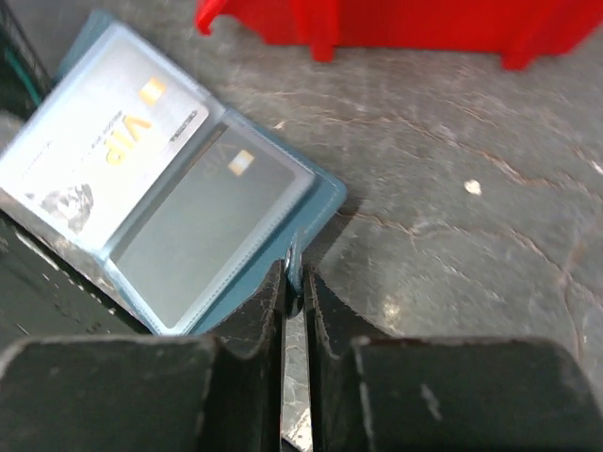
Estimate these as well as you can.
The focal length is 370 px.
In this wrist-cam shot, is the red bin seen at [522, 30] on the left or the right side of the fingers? I'd say right.
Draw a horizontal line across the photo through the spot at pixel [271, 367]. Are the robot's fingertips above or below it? In the photo, the robot's fingertips are above the spot at pixel [271, 367].
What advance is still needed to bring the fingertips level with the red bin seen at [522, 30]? 7.4 cm forward.
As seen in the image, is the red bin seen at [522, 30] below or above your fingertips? In the image, the red bin seen at [522, 30] is above the fingertips.
